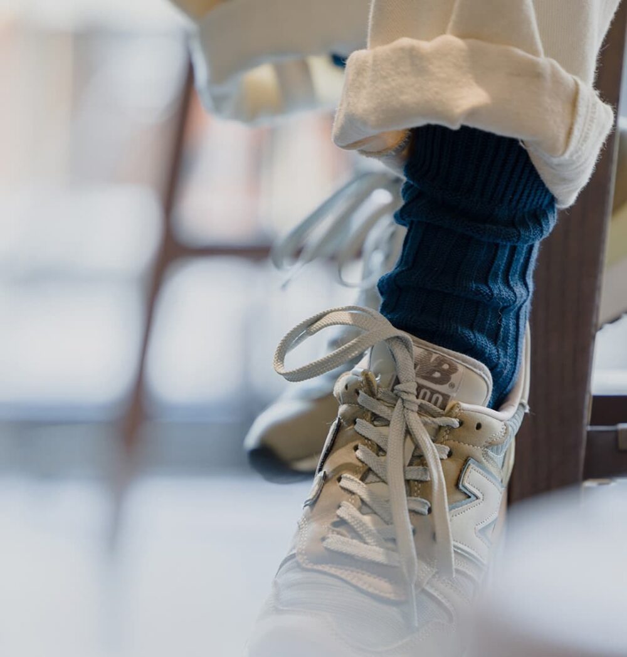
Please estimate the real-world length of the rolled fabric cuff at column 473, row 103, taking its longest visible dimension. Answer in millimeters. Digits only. 142
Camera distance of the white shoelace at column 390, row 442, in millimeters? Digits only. 714
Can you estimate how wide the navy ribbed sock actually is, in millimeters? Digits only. 79
